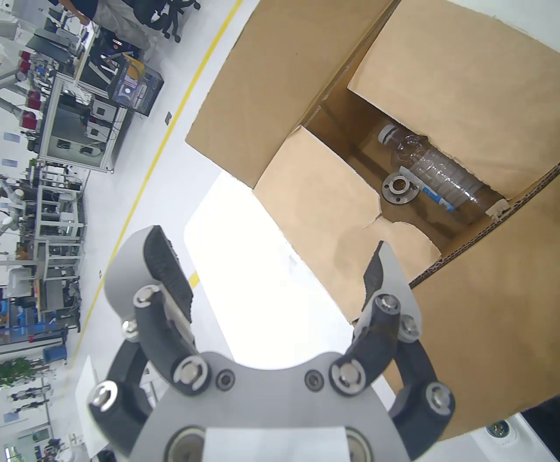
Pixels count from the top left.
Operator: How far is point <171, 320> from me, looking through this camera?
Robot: In this image, the depth of point <171, 320> is roughly 0.08 m.
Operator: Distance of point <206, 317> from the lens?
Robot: The camera's distance to point <206, 317> comes out to 1.61 m.
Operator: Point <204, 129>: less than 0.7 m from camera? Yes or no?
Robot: Yes
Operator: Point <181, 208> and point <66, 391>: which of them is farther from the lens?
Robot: Measured from the camera, the farther of point <181, 208> and point <66, 391> is point <66, 391>.
